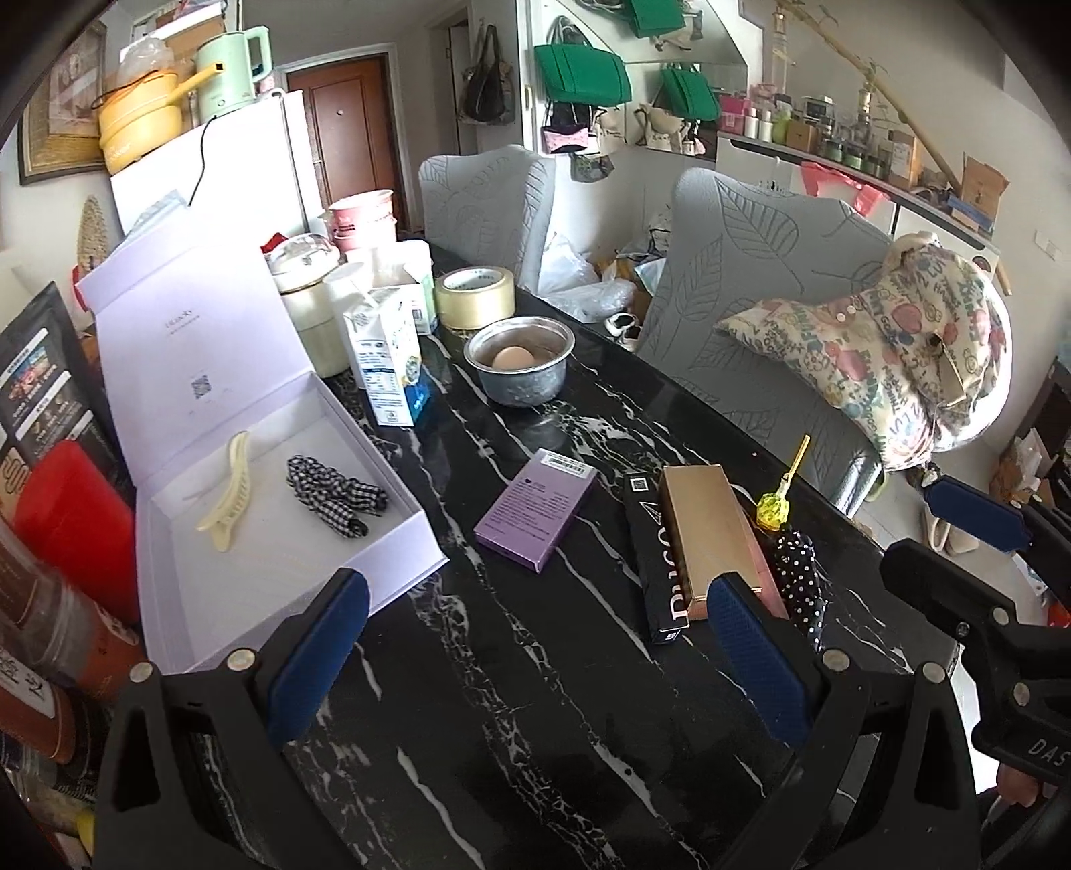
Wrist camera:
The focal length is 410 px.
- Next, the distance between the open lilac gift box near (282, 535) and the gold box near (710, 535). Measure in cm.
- I'd say 31.4 cm.
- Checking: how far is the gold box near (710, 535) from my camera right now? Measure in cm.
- Somewhere near 23.1 cm.
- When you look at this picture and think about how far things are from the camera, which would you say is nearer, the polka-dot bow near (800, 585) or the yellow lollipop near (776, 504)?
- I'd say the polka-dot bow.
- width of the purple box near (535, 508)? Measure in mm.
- 51 mm wide.
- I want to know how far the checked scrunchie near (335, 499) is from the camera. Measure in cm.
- 28.5 cm from the camera.
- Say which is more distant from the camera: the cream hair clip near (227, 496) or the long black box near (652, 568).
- Farther: the cream hair clip
